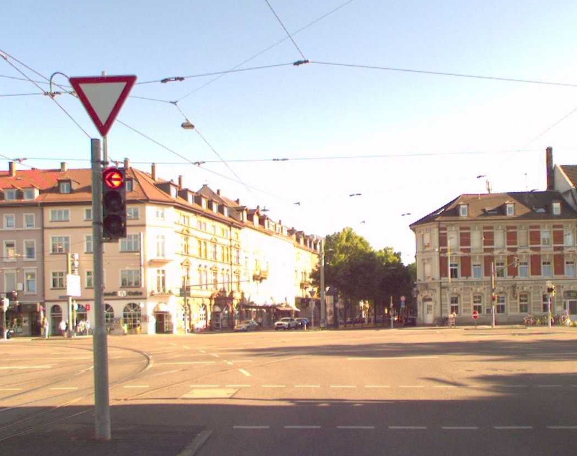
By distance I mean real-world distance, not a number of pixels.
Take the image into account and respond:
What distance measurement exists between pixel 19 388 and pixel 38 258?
5335cm

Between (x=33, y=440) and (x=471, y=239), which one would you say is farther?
(x=471, y=239)

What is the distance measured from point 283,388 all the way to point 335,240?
59503 mm

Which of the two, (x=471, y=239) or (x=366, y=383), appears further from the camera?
(x=471, y=239)

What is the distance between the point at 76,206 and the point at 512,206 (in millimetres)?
47235

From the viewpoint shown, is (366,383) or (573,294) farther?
(573,294)

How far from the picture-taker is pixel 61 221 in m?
60.1

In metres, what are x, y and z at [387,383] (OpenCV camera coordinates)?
(2.07, 3.17, 10.63)

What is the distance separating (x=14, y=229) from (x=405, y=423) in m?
61.7

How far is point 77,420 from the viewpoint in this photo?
7261mm

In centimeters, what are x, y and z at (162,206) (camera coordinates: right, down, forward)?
(-1367, -200, 6057)

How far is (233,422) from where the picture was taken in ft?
23.4

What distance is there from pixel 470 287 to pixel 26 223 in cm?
4864

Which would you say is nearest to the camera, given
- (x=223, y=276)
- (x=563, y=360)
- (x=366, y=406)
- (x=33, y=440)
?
(x=33, y=440)

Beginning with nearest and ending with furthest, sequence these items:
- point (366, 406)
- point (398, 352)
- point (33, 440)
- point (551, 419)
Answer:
1. point (33, 440)
2. point (551, 419)
3. point (366, 406)
4. point (398, 352)

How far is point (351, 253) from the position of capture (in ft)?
224

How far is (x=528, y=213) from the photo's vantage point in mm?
57886

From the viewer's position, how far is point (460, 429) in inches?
258

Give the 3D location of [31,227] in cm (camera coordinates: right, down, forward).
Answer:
(-2790, 21, 6039)

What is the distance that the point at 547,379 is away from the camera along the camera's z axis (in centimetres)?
1100

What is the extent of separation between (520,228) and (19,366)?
5291cm

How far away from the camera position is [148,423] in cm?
698

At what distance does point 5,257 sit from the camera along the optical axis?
197ft
